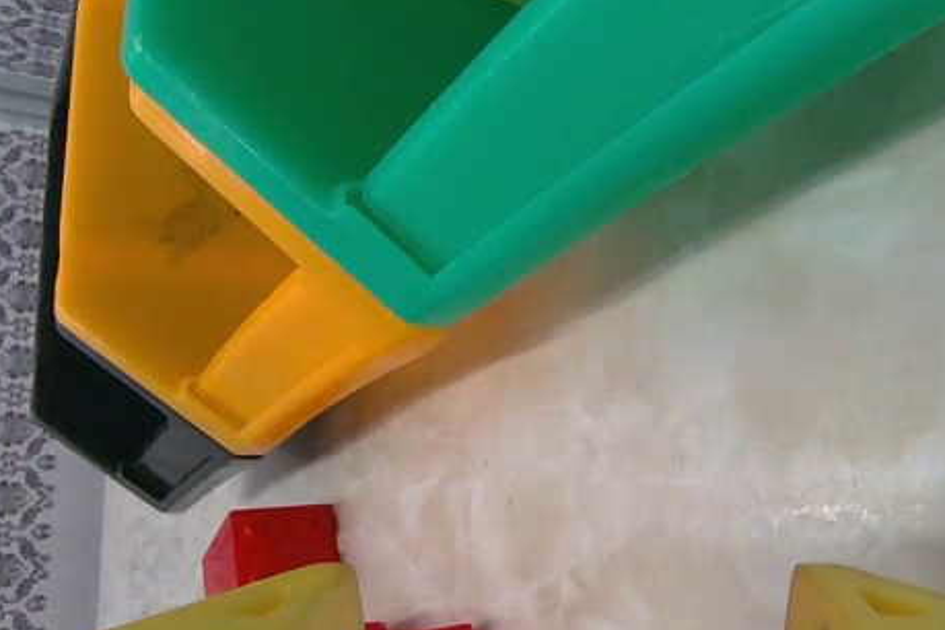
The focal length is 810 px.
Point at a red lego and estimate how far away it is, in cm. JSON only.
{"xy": [256, 546], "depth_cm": 24.1}
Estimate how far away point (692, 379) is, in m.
0.135
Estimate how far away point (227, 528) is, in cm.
24.5
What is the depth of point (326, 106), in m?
0.138
